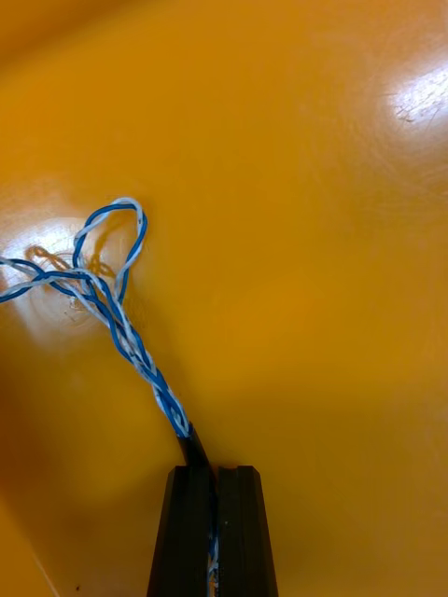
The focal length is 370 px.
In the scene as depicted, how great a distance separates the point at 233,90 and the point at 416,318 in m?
0.071

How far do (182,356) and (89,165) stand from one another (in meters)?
0.053

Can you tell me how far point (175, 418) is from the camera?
0.099 meters

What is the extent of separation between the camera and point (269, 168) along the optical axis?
3.45 inches

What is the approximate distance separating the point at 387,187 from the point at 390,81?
0.077 ft

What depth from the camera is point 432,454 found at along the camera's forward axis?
98 mm

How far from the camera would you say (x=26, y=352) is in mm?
98

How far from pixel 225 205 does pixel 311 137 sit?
2.6 centimetres

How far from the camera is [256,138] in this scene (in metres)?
0.087

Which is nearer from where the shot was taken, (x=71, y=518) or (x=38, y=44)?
(x=38, y=44)

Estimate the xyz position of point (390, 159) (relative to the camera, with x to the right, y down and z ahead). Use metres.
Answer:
(0.041, -0.033, 0.086)

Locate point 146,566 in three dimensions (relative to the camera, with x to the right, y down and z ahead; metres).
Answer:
(-0.021, 0.080, 0.108)

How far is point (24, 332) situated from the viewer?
9.7 cm

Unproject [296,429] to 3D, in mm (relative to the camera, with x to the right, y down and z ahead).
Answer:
(22, 35, 99)

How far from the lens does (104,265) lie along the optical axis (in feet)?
0.306

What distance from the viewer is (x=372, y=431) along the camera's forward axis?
0.098 m

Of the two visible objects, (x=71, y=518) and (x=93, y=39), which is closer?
(x=93, y=39)

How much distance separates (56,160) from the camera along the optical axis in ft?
0.292

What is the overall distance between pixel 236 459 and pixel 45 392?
5.5 centimetres

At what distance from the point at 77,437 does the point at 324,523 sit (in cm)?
7.4
